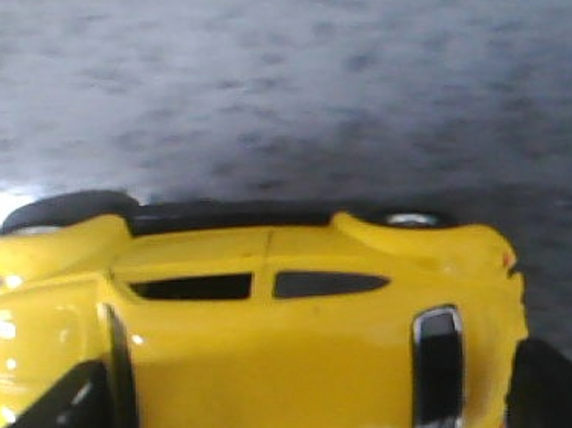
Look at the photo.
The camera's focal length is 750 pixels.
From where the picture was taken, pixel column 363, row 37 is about 13.9cm away.
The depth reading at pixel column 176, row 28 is 13.8cm.
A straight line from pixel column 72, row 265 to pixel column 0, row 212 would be 3.7cm long.
